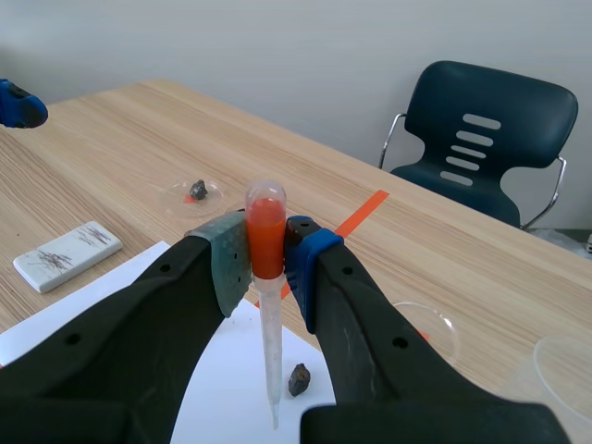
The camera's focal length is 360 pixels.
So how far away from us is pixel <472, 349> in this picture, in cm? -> 40.1cm
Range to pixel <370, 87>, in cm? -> 120.8cm
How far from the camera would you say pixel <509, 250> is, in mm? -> 540mm
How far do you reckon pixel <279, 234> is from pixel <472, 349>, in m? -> 0.382m
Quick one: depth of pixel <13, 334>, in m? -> 0.356m
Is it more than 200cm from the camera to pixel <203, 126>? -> No
